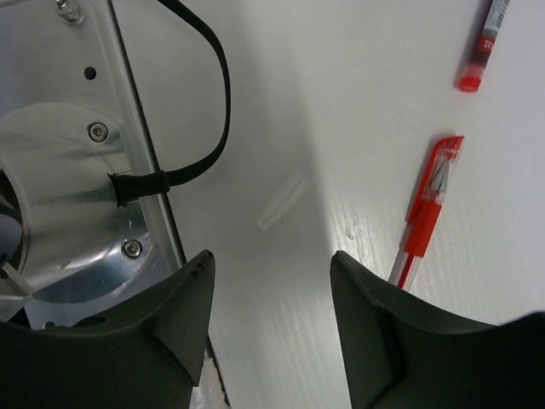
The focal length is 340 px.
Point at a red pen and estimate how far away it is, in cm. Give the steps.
Position in the image: (424, 212)
Edges: (413, 205), (438, 214)
Span in the image = √((438 − 413)² + (214 − 205)²) = 27 px
Physical span ≈ 1.3 cm
Distance from the camera = focal length × physical span / span in the image = 340 × 1.3 / 27 = 16.4 cm
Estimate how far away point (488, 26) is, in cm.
16.3
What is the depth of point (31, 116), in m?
0.16
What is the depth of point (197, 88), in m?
0.17
